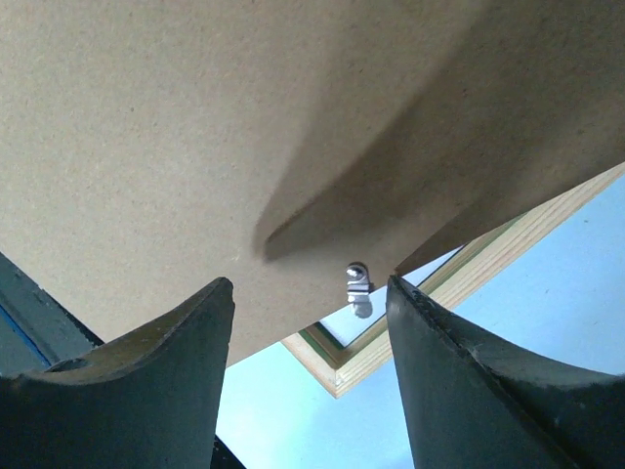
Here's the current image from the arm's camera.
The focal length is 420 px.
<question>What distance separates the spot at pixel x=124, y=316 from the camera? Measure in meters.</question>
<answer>It's 0.199m away.</answer>
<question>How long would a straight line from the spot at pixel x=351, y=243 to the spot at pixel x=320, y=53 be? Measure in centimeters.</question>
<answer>~6.2cm</answer>
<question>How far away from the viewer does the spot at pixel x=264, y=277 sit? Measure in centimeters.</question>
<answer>Around 16.4cm.</answer>
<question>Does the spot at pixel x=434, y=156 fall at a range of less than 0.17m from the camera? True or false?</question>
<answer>True.</answer>
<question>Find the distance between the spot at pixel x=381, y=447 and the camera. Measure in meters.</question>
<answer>Roughly 0.296m.</answer>
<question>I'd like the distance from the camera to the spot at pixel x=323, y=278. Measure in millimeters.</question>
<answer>I'd say 157mm.</answer>
